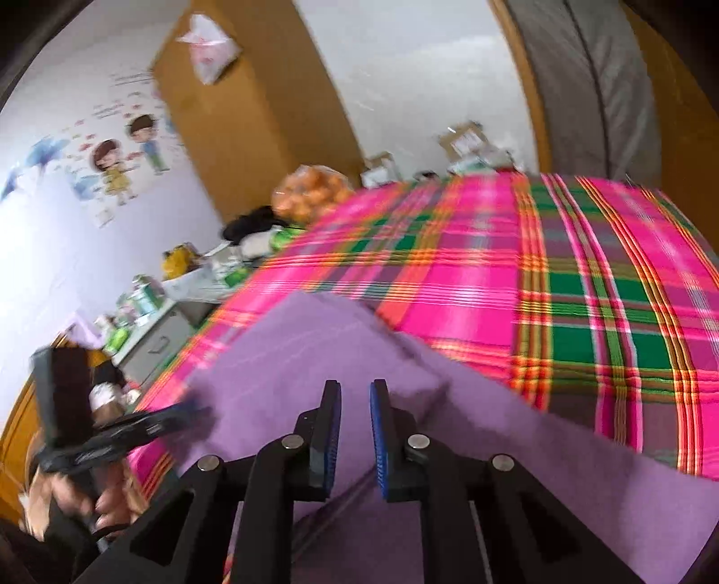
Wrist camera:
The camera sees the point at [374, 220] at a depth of 47 centimeters.
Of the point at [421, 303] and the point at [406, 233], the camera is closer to the point at [421, 303].
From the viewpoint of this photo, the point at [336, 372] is 19 centimeters away.
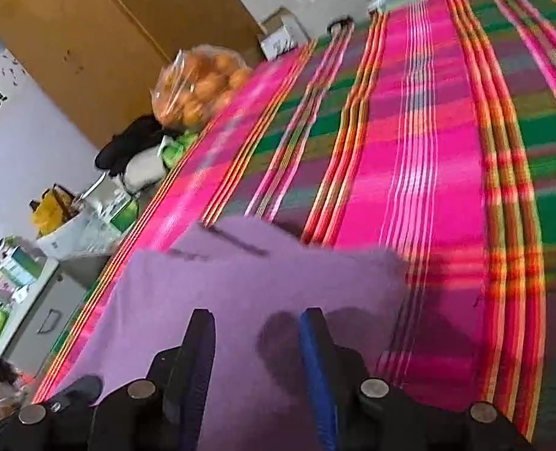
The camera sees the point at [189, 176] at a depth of 47 centimeters.
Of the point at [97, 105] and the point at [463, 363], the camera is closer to the point at [463, 363].
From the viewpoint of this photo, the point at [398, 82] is 33 centimeters away.
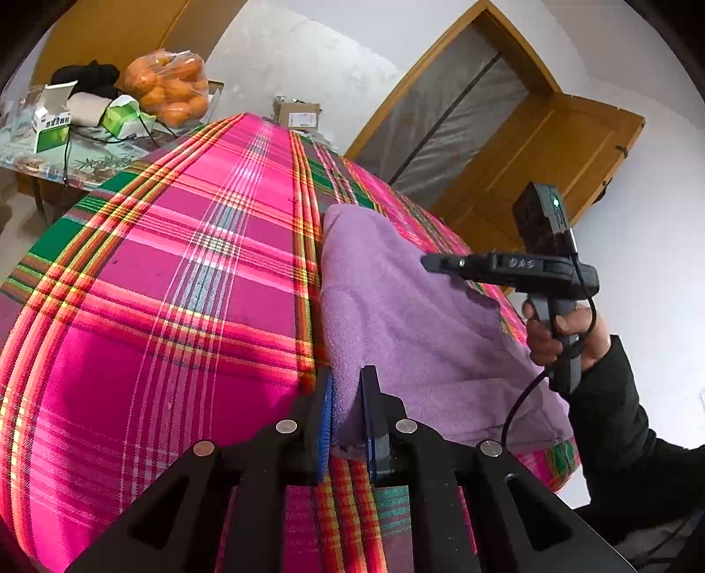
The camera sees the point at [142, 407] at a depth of 7 centimeters.
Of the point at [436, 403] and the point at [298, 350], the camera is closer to the point at [298, 350].
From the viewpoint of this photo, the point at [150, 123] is 39 centimeters away.
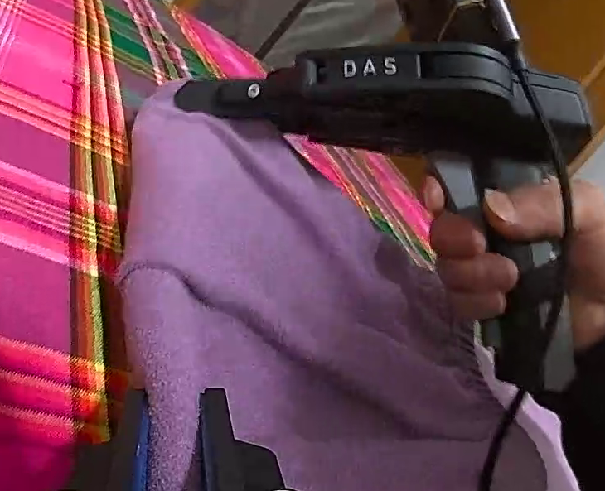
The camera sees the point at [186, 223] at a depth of 17 centimeters.
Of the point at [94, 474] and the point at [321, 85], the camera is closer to the point at [94, 474].
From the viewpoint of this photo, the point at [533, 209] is 19 centimeters away.
